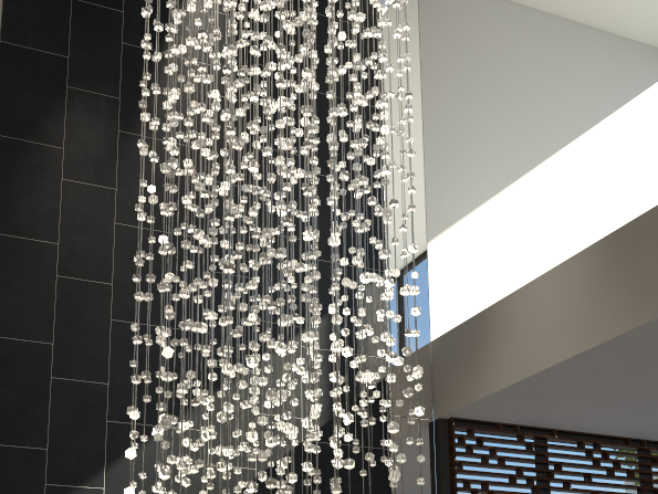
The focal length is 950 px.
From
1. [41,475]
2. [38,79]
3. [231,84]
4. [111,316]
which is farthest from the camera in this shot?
[38,79]

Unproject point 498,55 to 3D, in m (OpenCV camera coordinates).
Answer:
(1.16, -1.26, 7.07)

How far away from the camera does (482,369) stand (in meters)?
5.32

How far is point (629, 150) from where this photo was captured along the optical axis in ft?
23.9

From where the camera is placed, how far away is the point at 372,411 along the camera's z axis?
218 inches

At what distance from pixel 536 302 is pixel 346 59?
2.27m

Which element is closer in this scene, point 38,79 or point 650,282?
point 650,282

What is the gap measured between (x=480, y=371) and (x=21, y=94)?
9.56ft

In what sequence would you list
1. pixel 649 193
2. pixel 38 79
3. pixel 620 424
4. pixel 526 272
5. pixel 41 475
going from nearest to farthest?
pixel 41 475 → pixel 38 79 → pixel 620 424 → pixel 526 272 → pixel 649 193

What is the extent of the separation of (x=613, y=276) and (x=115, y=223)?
2604 millimetres

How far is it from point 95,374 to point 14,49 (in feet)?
6.08

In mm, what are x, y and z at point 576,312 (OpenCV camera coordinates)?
(1193, 321, 4692)

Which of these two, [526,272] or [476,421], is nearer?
[476,421]

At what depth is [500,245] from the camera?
643 cm

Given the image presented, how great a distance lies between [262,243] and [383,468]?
178cm

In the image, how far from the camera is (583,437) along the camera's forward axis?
6.04m

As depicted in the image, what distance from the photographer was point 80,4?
18.9 feet

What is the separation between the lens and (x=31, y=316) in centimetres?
489

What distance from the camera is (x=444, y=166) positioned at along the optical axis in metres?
6.48

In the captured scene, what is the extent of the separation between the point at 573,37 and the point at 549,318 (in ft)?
10.6

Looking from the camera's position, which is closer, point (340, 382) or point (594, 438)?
point (340, 382)

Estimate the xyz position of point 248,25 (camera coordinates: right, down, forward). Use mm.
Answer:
(-425, -1112, 5317)

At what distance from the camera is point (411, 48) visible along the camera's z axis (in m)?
6.75
